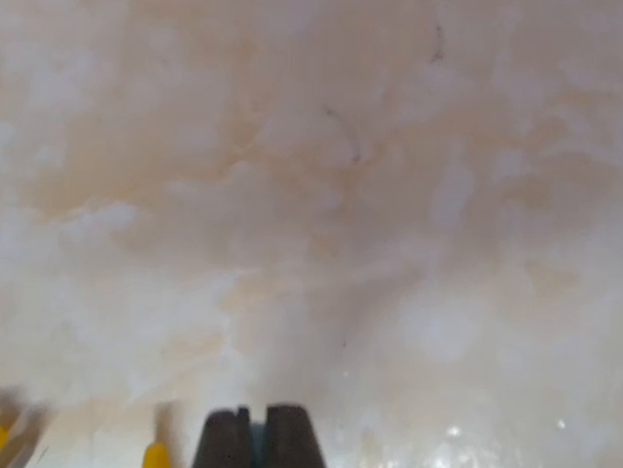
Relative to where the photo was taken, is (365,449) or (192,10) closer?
(192,10)

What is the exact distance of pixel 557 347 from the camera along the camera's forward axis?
0.146 meters

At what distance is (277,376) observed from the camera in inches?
5.70

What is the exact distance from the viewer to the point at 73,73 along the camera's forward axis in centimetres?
12.7

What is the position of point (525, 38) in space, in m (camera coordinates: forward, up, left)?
(0.131, 0.041, -0.047)

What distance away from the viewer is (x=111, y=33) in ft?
0.412

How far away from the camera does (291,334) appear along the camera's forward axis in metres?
0.143

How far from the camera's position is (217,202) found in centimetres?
13.5

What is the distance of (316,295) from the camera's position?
5.55 inches

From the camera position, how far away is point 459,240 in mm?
140

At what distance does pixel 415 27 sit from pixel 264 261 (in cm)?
6.0

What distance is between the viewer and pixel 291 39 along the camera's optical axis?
0.128 metres

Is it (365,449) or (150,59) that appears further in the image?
(365,449)

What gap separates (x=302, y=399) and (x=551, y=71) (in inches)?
3.54

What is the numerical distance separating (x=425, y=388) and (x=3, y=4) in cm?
12.9

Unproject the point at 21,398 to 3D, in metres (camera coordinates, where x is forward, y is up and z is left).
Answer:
(0.143, -0.036, 0.071)

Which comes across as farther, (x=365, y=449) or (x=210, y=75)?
(x=365, y=449)

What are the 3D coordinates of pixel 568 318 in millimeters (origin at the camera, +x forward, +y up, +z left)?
(145, -16, -57)

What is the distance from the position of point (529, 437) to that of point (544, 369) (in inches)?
0.60

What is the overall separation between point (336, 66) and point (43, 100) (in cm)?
6.9
